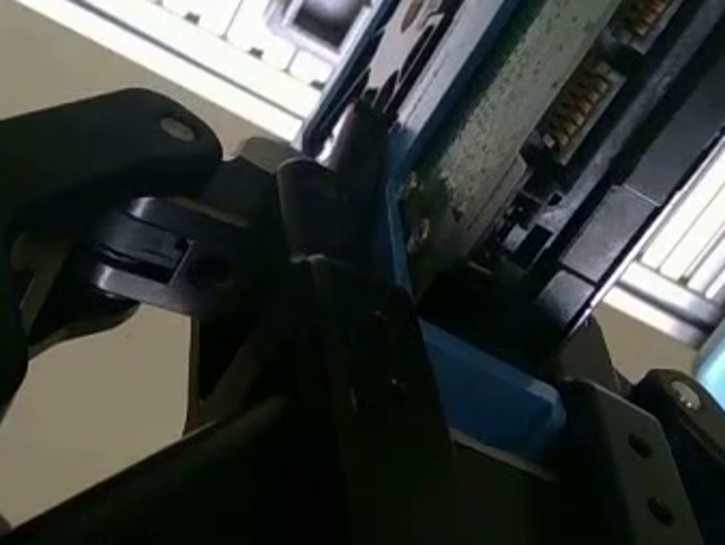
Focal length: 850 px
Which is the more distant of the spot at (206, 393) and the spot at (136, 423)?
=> the spot at (136, 423)
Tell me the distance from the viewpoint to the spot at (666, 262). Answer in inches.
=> 21.9 inches
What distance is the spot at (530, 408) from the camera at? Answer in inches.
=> 4.3 inches
